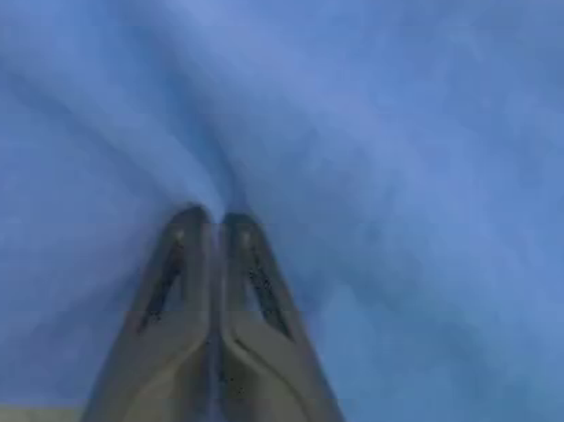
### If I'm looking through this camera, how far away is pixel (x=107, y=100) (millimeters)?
It's about 94 mm away.

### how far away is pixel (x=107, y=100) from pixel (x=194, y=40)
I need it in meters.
Best guess: 0.015 m.

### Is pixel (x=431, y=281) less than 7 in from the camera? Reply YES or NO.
YES

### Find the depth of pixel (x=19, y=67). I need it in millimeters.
Estimated at 91 mm.

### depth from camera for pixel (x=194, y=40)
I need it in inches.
Depth: 3.7 in.

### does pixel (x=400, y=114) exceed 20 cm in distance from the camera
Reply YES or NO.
NO

